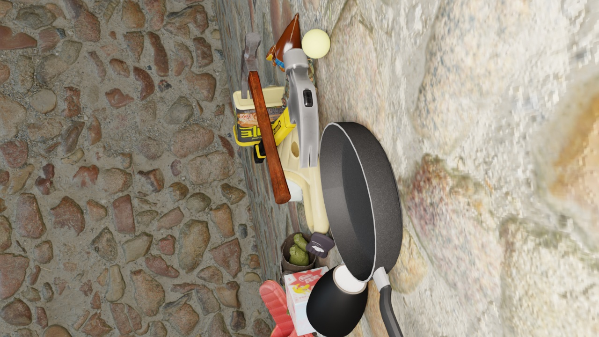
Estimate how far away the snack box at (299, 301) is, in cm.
84.0
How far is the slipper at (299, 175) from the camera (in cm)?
81.7
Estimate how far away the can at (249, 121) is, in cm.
93.7
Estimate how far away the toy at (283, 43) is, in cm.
78.0
